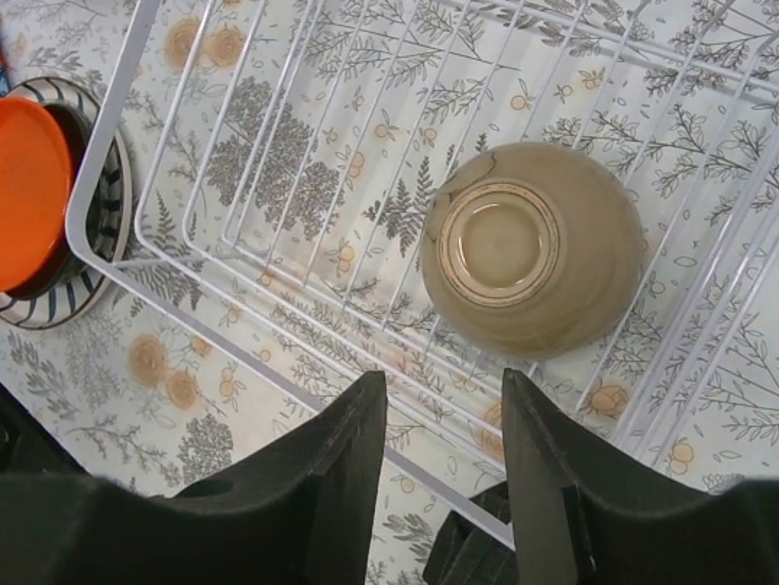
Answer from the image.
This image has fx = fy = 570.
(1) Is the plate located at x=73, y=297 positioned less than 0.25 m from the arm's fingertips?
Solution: no
